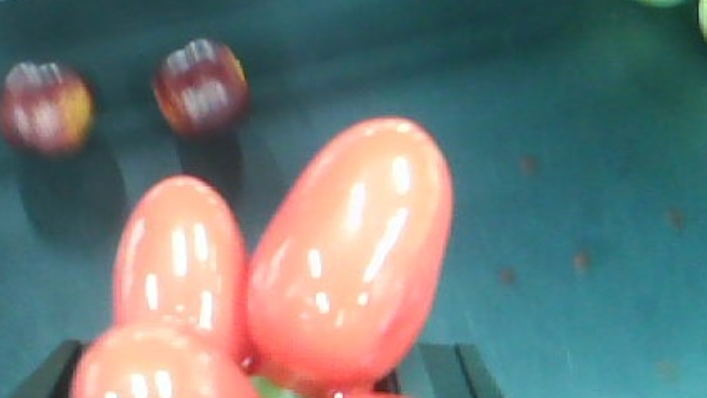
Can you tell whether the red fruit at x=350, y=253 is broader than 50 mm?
no
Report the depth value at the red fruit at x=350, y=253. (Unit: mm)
roughly 100 mm
